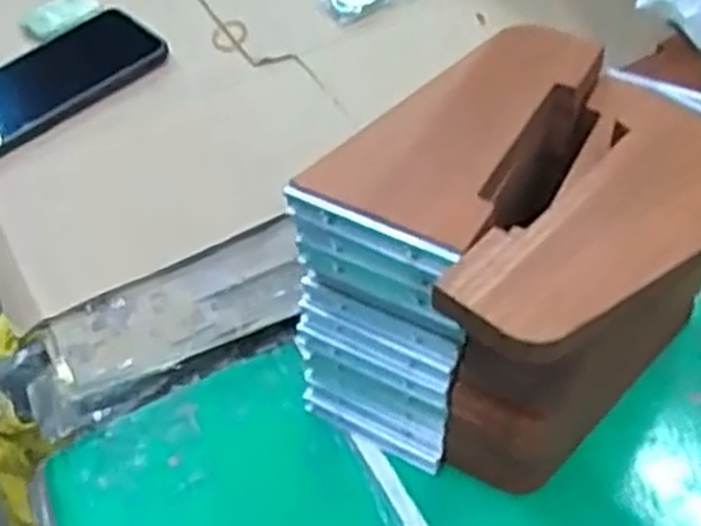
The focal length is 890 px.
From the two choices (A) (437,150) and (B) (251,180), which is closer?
(A) (437,150)

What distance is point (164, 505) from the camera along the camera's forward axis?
1.497 feet

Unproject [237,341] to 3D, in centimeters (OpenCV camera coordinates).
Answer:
(-6.5, 4.5, 51.6)

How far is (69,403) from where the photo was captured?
18.69 inches

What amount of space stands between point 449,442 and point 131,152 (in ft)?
1.120

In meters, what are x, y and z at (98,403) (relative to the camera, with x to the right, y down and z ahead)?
(-0.134, 0.075, 0.480)

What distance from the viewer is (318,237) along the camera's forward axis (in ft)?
1.217

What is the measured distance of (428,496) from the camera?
0.457 metres

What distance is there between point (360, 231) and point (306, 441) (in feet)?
0.534

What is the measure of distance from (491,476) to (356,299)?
0.118m

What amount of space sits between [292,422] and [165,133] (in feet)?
0.859

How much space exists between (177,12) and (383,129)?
2.990 ft

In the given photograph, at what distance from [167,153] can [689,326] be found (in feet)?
1.236

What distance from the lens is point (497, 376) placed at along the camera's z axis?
1.266ft

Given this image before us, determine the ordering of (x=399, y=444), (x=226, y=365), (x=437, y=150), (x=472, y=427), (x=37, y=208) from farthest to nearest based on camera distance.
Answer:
(x=37, y=208)
(x=226, y=365)
(x=399, y=444)
(x=472, y=427)
(x=437, y=150)

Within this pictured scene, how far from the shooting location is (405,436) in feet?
1.495

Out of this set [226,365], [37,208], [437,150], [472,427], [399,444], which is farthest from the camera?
[37,208]

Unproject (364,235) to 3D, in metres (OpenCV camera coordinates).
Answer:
(0.006, -0.011, 0.355)

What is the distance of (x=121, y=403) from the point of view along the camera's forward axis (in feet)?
1.593

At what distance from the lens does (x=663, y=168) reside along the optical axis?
35.9 cm

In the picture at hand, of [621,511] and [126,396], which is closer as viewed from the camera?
[621,511]

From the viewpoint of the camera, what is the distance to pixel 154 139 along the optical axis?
25.41 inches

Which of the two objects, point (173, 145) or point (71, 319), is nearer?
point (71, 319)
